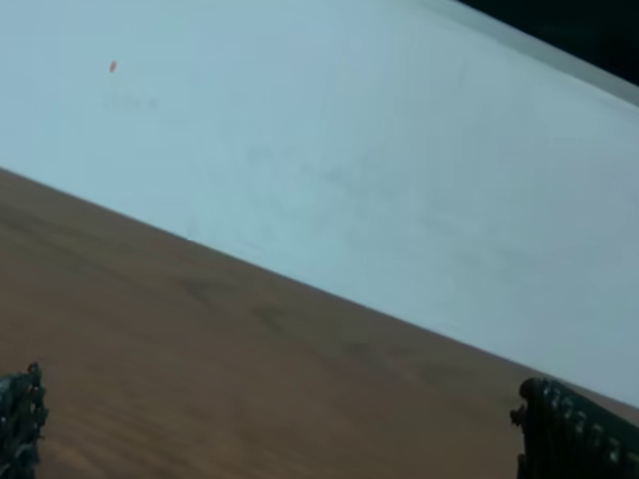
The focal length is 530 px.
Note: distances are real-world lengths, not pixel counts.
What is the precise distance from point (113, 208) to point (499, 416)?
20.49 inches

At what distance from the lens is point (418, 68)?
1.919 feet

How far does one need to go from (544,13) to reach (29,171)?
2.076ft

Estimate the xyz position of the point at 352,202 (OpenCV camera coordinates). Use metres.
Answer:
(0.040, -0.046, 0.647)

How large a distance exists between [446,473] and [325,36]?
45.7cm

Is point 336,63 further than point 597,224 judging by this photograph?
No

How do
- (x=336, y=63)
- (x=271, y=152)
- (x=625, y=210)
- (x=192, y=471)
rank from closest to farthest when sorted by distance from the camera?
(x=192, y=471) → (x=336, y=63) → (x=271, y=152) → (x=625, y=210)

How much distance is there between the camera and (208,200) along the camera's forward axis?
64.1 centimetres

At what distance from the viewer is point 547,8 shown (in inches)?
23.32

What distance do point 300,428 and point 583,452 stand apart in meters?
0.404

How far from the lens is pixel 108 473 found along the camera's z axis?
1.123ft

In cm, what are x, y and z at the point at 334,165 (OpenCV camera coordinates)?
(1.7, -8.9, 62.7)

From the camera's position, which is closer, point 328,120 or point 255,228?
point 328,120

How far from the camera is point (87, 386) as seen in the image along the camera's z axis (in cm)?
39.4

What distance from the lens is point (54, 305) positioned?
0.453 metres

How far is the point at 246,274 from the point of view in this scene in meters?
0.643

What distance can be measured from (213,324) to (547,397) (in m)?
0.465

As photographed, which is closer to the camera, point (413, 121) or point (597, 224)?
point (413, 121)

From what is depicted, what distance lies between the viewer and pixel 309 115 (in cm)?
60.3

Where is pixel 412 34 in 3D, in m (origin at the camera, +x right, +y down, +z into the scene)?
(0.101, -0.225, 0.571)

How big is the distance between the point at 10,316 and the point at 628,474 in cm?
45.8

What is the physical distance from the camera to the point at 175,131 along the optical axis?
60.6cm

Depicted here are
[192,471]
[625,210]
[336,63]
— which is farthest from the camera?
[625,210]
